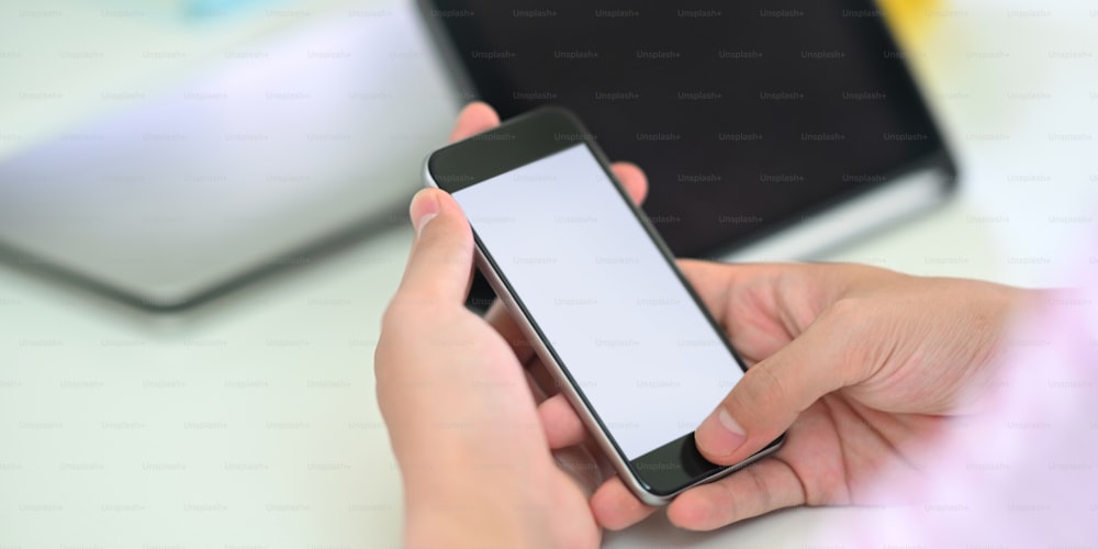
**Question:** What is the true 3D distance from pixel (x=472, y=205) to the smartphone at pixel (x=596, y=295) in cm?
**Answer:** 4.6 cm

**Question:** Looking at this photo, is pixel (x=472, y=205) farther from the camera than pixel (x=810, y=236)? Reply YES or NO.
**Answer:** NO

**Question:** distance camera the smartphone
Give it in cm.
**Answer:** 48.3 cm

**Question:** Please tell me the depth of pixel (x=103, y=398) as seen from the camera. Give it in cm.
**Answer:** 51.7 cm

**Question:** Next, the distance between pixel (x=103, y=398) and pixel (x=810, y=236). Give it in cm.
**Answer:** 24.6 cm

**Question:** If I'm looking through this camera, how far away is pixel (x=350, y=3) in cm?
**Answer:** 57.7 cm

